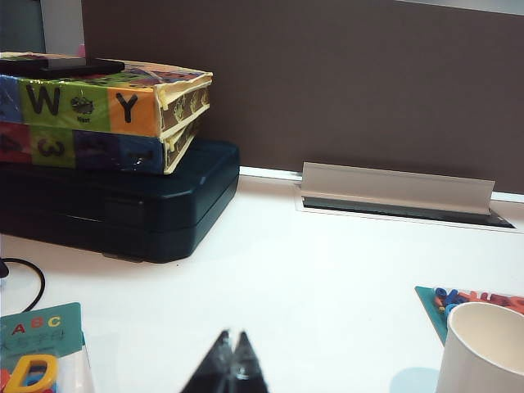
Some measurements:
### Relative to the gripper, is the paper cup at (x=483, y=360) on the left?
No.

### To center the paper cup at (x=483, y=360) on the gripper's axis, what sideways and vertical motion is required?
Move the gripper 14.4 centimetres to the right and 12.5 centimetres down.

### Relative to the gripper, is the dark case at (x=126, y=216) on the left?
Yes.

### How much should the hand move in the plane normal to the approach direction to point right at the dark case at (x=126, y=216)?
To center the dark case at (x=126, y=216) on the tool axis, the gripper moves 15.6 centimetres to the left and 14.5 centimetres down.

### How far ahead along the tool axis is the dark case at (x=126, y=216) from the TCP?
Roughly 29.4 centimetres ahead of the tips.

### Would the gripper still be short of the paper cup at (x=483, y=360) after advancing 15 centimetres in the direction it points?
No.

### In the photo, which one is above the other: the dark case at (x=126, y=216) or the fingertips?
The dark case at (x=126, y=216) appears above the fingertips in the photo.

